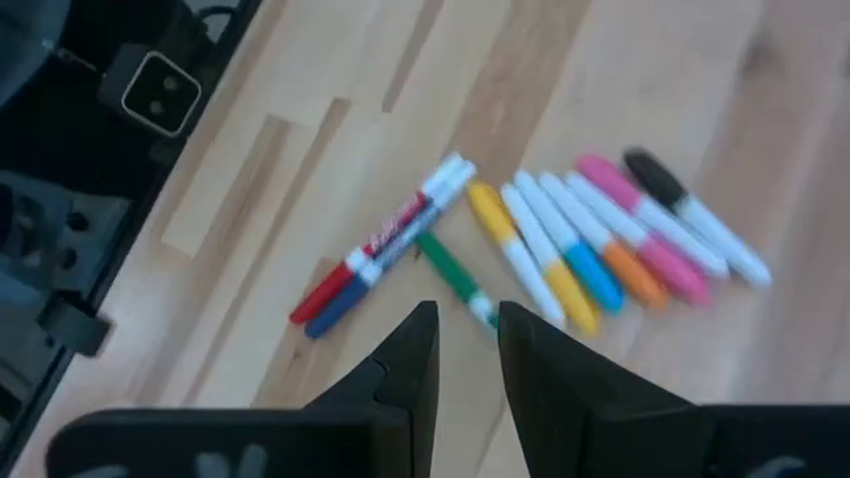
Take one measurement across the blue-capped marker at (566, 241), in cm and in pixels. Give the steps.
Physical size: about 8.7 cm
Edge pixels: (514, 177), (620, 308)
Size in the image = sqrt((620 - 514)^2 + (308 - 177)^2) = 169 px
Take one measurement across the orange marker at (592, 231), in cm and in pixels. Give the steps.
Physical size: about 8.9 cm
Edge pixels: (540, 176), (662, 305)
Size in the image = sqrt((662 - 540)^2 + (305 - 176)^2) = 178 px
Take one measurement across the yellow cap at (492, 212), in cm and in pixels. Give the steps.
Physical size: about 3.9 cm
Edge pixels: (474, 181), (508, 239)
Size in the image = sqrt((508 - 474)^2 + (239 - 181)^2) = 67 px
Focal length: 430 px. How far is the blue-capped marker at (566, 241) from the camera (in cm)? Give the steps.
Distance from the camera = focal length * physical size / size in the image = 430 * 8.7 / 169 = 22.1 cm
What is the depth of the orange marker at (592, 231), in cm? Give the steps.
Distance from the camera = focal length * physical size / size in the image = 430 * 8.9 / 178 = 21.5 cm
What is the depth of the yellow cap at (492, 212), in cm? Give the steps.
Distance from the camera = focal length * physical size / size in the image = 430 * 3.9 / 67 = 25.0 cm
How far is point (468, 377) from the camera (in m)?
0.23
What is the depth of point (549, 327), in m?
0.09
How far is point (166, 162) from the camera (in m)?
0.31
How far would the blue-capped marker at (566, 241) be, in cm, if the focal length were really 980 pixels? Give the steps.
Distance from the camera = focal length * physical size / size in the image = 980 * 8.7 / 169 = 50.4 cm
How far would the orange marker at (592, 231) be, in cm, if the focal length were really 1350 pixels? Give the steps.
Distance from the camera = focal length * physical size / size in the image = 1350 * 8.9 / 178 = 67.5 cm
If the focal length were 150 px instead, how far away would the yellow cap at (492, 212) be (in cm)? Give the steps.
Distance from the camera = focal length * physical size / size in the image = 150 * 3.9 / 67 = 8.7 cm
